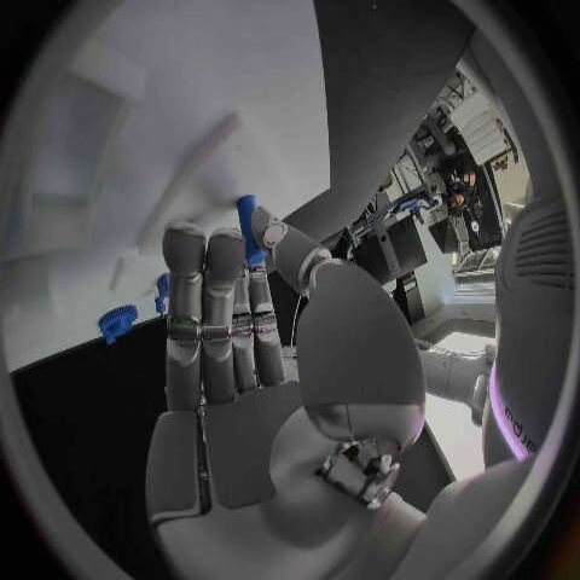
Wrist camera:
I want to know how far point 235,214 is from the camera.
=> 0.139m
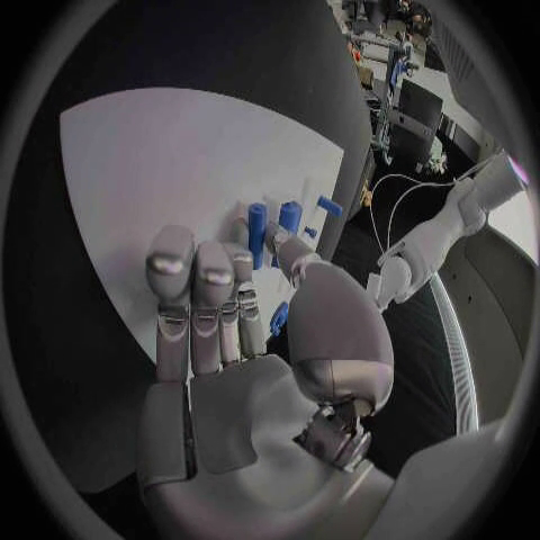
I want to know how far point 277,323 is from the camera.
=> 0.348m
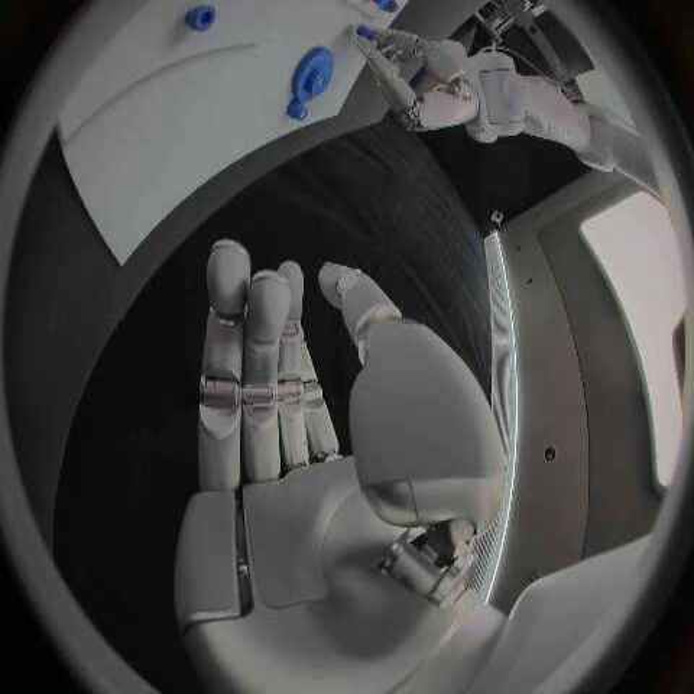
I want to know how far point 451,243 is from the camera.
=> 1.497m
